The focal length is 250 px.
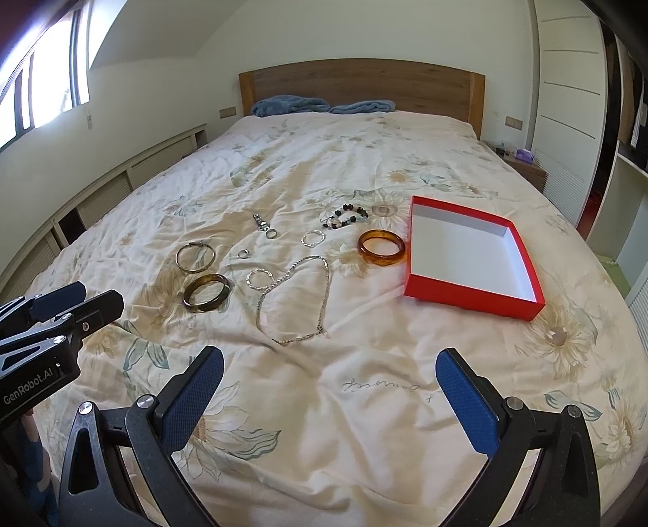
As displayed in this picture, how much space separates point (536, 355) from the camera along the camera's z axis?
22.2 cm

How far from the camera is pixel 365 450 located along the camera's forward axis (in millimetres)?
176

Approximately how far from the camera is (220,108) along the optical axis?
1683 millimetres

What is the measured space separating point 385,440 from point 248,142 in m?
1.290

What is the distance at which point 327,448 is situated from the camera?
0.592 feet

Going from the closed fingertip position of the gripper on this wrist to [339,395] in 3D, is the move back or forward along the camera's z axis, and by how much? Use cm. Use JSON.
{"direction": "forward", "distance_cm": 9.3}

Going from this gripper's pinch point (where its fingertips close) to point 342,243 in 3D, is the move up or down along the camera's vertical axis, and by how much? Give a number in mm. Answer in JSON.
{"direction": "up", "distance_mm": 90}

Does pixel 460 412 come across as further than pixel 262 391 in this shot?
No

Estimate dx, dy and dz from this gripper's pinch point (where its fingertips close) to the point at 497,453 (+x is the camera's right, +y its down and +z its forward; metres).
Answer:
(0.043, 0.010, -0.088)

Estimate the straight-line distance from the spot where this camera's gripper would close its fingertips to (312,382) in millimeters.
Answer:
130

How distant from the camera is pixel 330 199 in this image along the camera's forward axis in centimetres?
50.4

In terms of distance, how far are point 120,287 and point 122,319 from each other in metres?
0.119

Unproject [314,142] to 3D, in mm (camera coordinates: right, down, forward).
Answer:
(-61, -534, 899)

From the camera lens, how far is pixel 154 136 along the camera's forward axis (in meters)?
1.273

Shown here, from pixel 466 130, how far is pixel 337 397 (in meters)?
1.578

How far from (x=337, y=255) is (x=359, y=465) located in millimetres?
284

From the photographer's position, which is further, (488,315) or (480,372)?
(488,315)

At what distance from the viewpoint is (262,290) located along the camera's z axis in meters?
0.334

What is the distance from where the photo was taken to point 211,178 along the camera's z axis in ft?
2.333

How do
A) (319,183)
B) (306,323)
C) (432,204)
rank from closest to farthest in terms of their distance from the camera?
(306,323) → (432,204) → (319,183)

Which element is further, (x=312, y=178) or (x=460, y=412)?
(x=312, y=178)

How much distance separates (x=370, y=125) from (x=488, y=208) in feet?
2.954

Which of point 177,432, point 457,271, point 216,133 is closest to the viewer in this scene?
point 177,432

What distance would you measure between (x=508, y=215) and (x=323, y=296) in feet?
1.449

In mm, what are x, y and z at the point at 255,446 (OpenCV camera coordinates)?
(-64, 145, 172)

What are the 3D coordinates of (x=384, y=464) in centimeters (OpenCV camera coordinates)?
(4.6, 15.8, 16.3)

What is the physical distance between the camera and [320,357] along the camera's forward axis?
0.842ft
